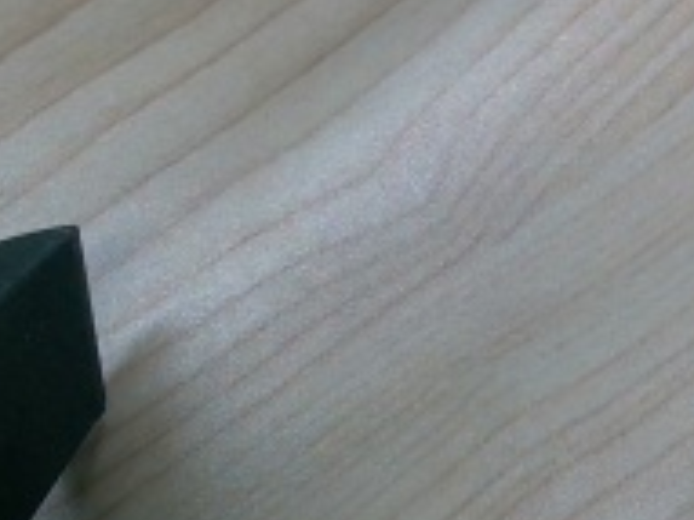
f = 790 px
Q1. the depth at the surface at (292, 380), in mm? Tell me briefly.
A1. It's about 135 millimetres away.

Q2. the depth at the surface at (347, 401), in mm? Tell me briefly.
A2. It's about 132 millimetres away.

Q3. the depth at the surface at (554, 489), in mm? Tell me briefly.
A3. It's about 124 millimetres away.

